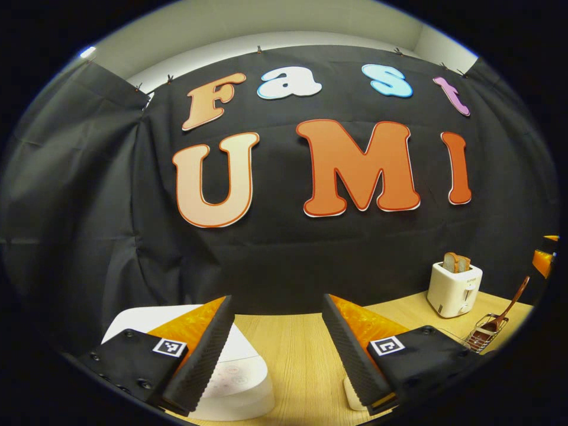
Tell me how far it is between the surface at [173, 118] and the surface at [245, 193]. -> Around 55.6 centimeters, point to point.
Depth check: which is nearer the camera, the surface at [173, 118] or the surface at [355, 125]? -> The surface at [355, 125], it seems.
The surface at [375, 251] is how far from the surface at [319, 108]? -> Straight line: 51.1 centimeters.
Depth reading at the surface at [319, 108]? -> Approximately 48.8 centimeters.
